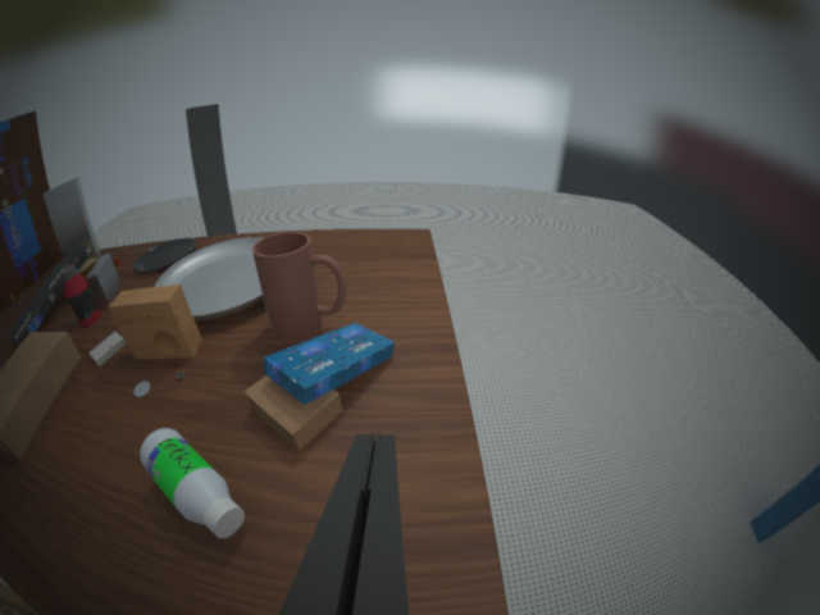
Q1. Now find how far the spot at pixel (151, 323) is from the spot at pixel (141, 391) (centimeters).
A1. 8.1

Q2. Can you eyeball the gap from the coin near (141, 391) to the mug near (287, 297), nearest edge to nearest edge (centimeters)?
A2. 17.0

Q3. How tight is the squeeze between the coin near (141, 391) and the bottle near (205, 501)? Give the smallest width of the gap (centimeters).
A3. 10.9

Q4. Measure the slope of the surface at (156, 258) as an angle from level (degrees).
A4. 2

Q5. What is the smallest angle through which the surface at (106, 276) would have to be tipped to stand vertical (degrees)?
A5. 0

